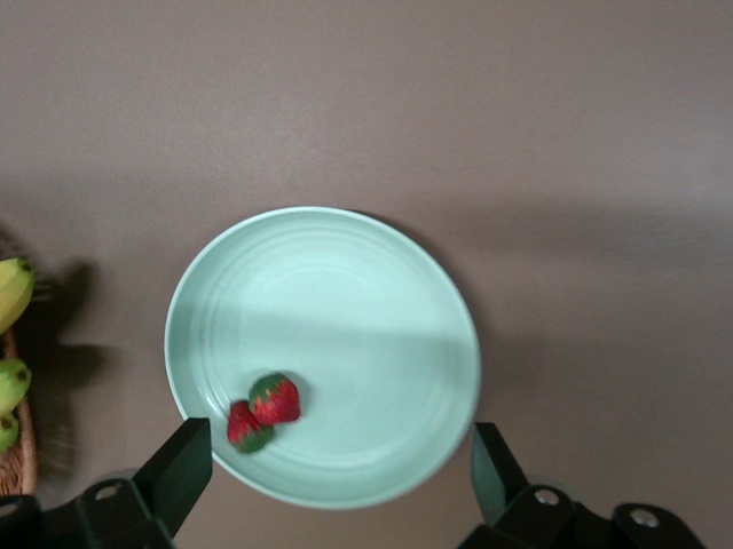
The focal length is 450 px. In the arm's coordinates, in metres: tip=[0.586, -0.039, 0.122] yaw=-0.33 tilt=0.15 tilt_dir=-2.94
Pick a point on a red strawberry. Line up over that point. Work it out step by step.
Red strawberry: pixel (273, 395)
Where the gripper would land: (379, 343)
Error right in the picture: about -0.065 m
Error up in the picture: about -0.029 m
Picture right, in the arm's axes = (cos(yaw), sin(yaw)) = (cos(-0.33), sin(-0.33)) = (0.946, -0.324)
Picture up, in the arm's axes = (-sin(yaw), cos(yaw)) = (0.324, 0.946)
Move = error right * picture right + error up * picture up = -0.065 * (0.946, -0.324) + (-0.029) * (0.324, 0.946) = (-0.071, -0.006) m
Goal = tip + move = (0.586, -0.039) + (-0.071, -0.006) = (0.515, -0.045) m
Distance to move = sqrt((-0.071)^2 + (-0.006)^2) = 0.071 m
Lined up before the move (within 0.02 m)? 0.071 >= 0.02, so no
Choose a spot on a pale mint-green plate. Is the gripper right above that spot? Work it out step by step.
Pale mint-green plate: pixel (322, 296)
Where the gripper would land: (379, 343)
Error right in the picture: about -0.036 m
Error up in the picture: about 0.031 m
Picture right, in the arm's axes = (cos(yaw), sin(yaw)) = (cos(-0.33), sin(-0.33)) = (0.946, -0.324)
Picture up, in the arm's axes = (-sin(yaw), cos(yaw)) = (0.324, 0.946)
Move = error right * picture right + error up * picture up = -0.036 * (0.946, -0.324) + 0.031 * (0.324, 0.946) = (-0.024, 0.041) m
Goal = tip + move = (0.586, -0.039) + (-0.024, 0.041) = (0.562, 0.002) m
Distance to move = sqrt((-0.024)^2 + 0.041^2) = 0.048 m
Lined up (within 0.02 m)? 0.048 >= 0.02, so no
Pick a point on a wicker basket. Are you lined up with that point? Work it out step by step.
Wicker basket: pixel (18, 462)
Where the gripper would land: (379, 343)
Error right in the picture: about -0.269 m
Error up in the picture: about -0.095 m
Picture right, in the arm's axes = (cos(yaw), sin(yaw)) = (cos(-0.33), sin(-0.33)) = (0.946, -0.324)
Picture up, in the arm's axes = (-sin(yaw), cos(yaw)) = (0.324, 0.946)
Move = error right * picture right + error up * picture up = -0.269 * (0.946, -0.324) + (-0.095) * (0.324, 0.946) = (-0.285, -0.003) m
Goal = tip + move = (0.586, -0.039) + (-0.285, -0.003) = (0.301, -0.042) m
Distance to move = sqrt((-0.285)^2 + (-0.003)^2) = 0.285 m
Lined up (within 0.02 m)? 0.285 >= 0.02, so no
